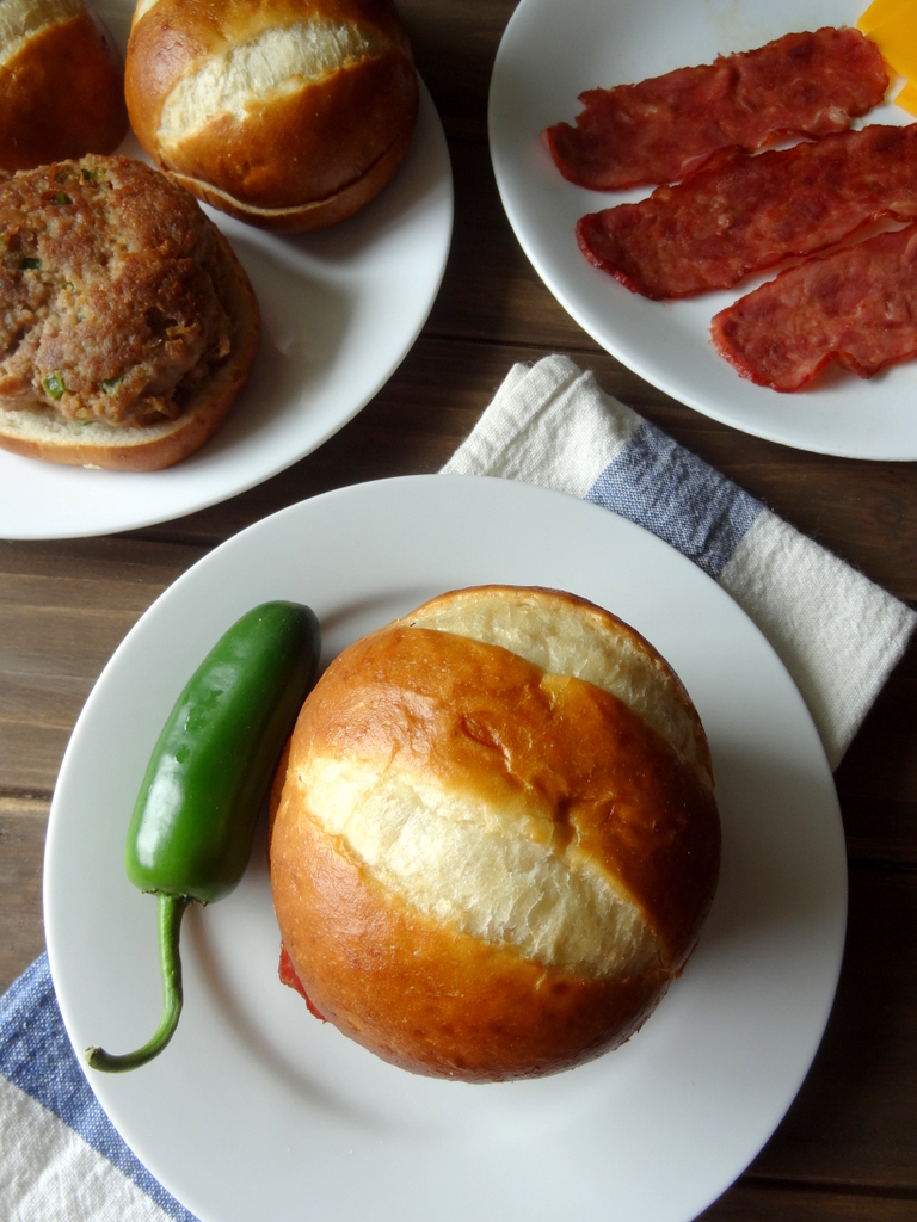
- the jalapeno stem depth (from camera): 31.4 cm.
- lens-to-surface at [11, 380] distance: 35.3 cm.
- depth to the golden brown burger bun @ [494, 835]: 28.1 cm.
- the surface at [307, 11] z-depth: 36.3 cm.
- the green jalapeno pepper depth value: 32.8 cm.
